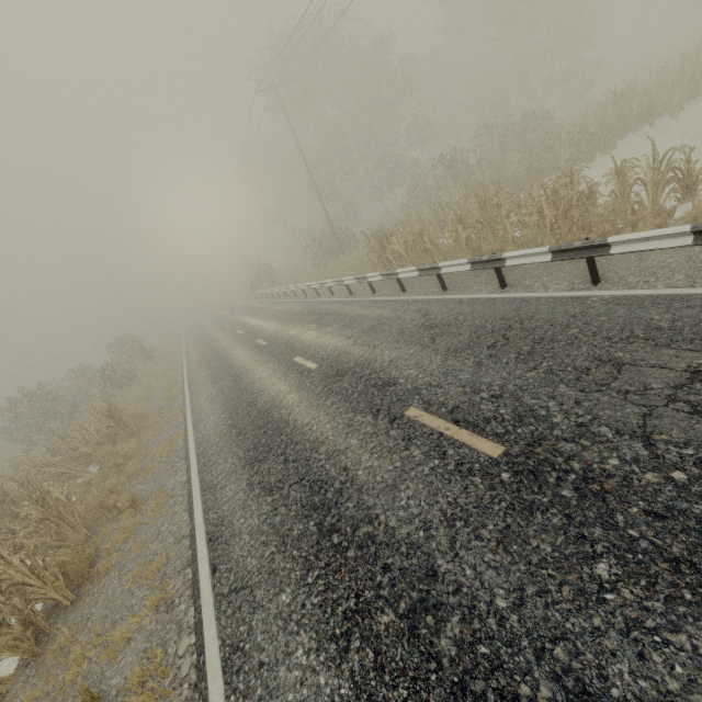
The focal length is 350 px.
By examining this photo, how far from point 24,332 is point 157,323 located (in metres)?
20.7

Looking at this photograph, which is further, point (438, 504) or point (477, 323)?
point (477, 323)

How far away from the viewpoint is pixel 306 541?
429 centimetres

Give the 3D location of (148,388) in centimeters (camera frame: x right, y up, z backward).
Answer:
(-1173, -219, -2034)

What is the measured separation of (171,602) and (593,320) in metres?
7.25

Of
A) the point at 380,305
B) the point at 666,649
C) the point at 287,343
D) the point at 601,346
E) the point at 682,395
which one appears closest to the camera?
the point at 666,649

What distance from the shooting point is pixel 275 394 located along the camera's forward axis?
8.92 meters

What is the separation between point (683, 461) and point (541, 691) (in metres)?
2.10

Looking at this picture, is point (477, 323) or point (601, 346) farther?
point (477, 323)

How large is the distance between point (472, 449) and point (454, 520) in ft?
3.04

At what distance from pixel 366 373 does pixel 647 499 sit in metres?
4.98

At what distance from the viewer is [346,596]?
3.43m

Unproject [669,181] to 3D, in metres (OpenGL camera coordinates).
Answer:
(7.02, 3.73, -7.73)

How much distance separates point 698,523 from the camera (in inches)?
98.8

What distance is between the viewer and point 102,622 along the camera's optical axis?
5273 mm

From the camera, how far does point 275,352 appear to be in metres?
12.3

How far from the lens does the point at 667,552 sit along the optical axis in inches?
96.9

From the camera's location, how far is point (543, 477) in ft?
11.1

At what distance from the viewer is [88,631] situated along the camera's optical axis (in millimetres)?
5266

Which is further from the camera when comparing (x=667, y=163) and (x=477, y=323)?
(x=667, y=163)

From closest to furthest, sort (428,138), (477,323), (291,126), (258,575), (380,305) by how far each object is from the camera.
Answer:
(258,575) → (477,323) → (380,305) → (291,126) → (428,138)
